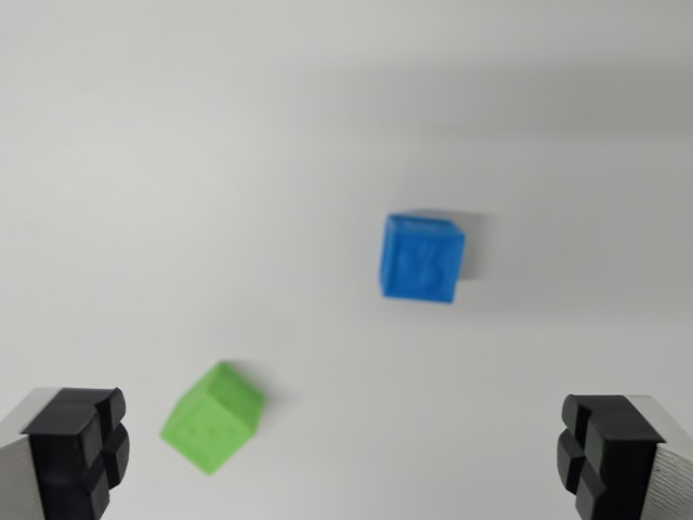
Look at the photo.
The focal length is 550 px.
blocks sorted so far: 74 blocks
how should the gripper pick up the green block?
line up with two opposite sides, squeeze gently
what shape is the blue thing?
it's shaped like a cube.
Distance of the white counter seen at <216, 131> from the lens? No need to be exact.
The white counter seen at <216, 131> sits about 426 mm away.
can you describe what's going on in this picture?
two toy-like blocks, one blue and one green, are sitting apart on a plain pale surface. the dark fingers of a gripper show at the lower left and lower right, and they aren't holding anything.
Of the spot at pixel <270, 411> and the spot at pixel <466, 47>, which is a longer way from the camera?
The spot at pixel <270, 411> is more distant.
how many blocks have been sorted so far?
74 blocks have been sorted so far.
